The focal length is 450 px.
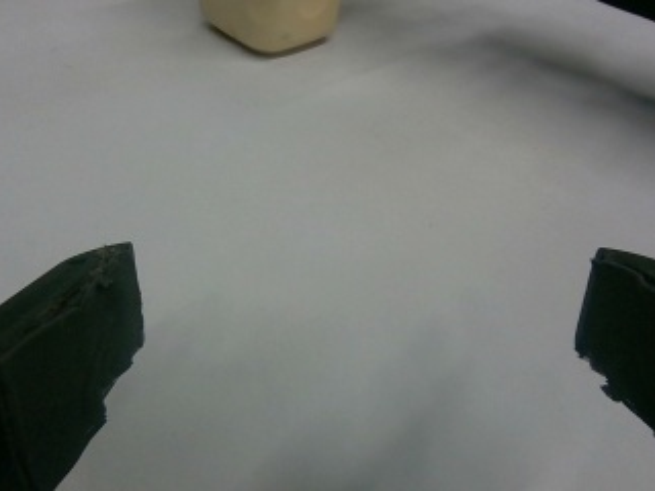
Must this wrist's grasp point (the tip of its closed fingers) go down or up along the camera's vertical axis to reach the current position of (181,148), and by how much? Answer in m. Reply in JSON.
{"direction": "up", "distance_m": 0.058}

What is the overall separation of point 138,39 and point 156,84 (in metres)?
0.062

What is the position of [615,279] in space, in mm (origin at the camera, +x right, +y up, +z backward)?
(49, -6, -77)

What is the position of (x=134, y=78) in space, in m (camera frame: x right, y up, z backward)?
(-0.118, 0.102, -0.268)

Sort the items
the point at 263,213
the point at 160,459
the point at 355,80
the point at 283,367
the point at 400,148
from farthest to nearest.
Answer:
the point at 355,80
the point at 400,148
the point at 263,213
the point at 283,367
the point at 160,459

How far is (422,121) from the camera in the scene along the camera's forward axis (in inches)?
11.12

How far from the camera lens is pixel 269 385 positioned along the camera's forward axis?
0.502ft

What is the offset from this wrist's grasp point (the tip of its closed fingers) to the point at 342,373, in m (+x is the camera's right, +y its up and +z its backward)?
(-0.002, -0.039, -0.047)

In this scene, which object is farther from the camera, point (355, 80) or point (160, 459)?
point (355, 80)

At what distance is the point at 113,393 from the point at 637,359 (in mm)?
142

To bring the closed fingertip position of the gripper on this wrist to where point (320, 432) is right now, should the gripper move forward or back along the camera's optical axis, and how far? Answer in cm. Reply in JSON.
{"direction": "forward", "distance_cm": 3.1}

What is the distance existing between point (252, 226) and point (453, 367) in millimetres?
103

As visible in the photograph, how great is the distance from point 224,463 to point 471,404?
8.8cm

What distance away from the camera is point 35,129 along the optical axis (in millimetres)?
223

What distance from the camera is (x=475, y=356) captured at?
0.174m

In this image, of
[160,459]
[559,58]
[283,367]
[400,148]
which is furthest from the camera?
[559,58]

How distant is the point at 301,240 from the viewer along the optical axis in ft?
0.656

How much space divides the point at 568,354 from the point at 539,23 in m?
0.383

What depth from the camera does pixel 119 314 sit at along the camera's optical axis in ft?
0.254

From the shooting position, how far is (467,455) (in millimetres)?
148

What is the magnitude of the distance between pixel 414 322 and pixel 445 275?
1.24 inches

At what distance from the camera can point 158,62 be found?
0.284m

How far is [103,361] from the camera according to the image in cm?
7.3

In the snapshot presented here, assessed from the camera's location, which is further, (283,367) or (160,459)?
(283,367)

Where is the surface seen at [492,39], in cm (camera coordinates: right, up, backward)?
(14.4, 18.1, -39.1)

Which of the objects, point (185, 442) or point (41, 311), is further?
point (185, 442)

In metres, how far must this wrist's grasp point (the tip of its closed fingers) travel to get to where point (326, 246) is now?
0.087
